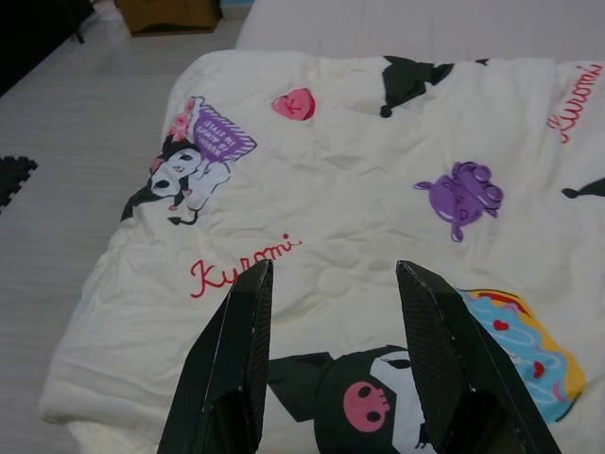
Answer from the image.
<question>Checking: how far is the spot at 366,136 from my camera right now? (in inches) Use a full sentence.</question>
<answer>The camera is separated from the spot at 366,136 by 21.9 in.</answer>
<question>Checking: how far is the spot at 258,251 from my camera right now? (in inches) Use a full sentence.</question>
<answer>The camera is separated from the spot at 258,251 by 18.1 in.</answer>
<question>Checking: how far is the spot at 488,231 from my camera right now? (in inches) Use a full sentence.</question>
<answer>The camera is separated from the spot at 488,231 by 17.7 in.</answer>
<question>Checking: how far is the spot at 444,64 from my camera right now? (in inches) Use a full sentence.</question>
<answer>The camera is separated from the spot at 444,64 by 24.1 in.</answer>
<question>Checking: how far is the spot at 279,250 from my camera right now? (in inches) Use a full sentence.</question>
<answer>The camera is separated from the spot at 279,250 by 18.1 in.</answer>
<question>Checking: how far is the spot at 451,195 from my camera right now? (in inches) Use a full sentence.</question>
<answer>The camera is separated from the spot at 451,195 by 18.9 in.</answer>
